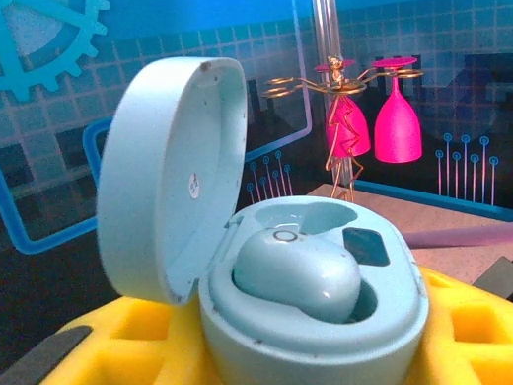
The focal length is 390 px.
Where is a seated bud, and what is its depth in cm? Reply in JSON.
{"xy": [298, 275], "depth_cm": 5.5}
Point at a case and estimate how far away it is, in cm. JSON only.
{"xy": [313, 350], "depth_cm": 5.0}
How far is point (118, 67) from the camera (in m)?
0.577
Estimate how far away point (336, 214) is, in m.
0.092
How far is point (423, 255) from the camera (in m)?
0.636
